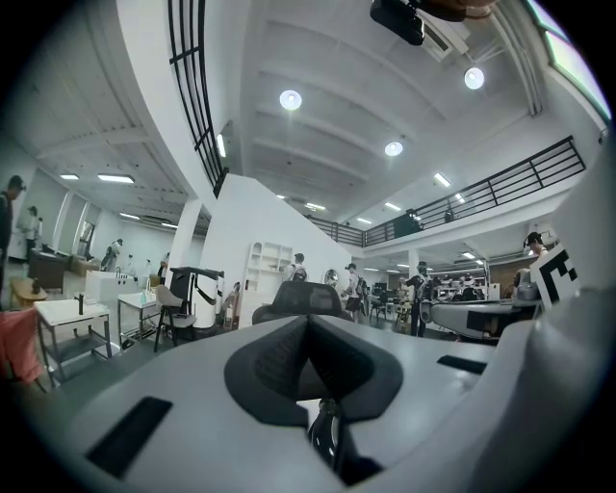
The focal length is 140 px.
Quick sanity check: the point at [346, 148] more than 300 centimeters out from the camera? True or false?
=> true
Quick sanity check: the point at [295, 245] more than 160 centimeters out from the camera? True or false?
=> true
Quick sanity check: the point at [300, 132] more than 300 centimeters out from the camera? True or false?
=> true
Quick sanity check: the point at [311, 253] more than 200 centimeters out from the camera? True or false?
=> true
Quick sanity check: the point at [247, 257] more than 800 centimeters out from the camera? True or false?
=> false
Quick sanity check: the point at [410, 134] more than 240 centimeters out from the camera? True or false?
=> true
